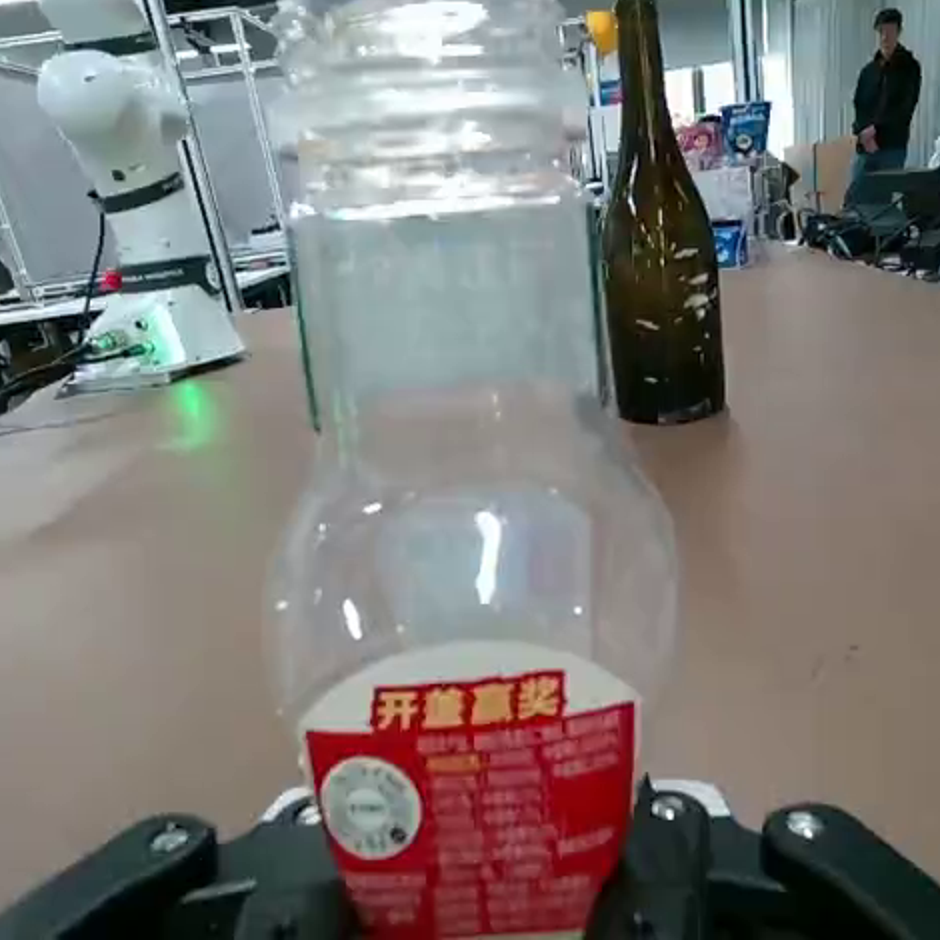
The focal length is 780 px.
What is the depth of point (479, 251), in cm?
9.5
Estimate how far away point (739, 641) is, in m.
0.32
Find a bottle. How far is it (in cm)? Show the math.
Location: (659, 239)
Edge pixels: (608, 206), (698, 197)
Span in the image = √((698 - 608)² + (206 - 197)²) = 90 px
Real span ≈ 6.4 cm
Depth = focal length · real span / span in the image = 780 · 6.4 / 90 = 55.5 cm
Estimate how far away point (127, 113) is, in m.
0.91
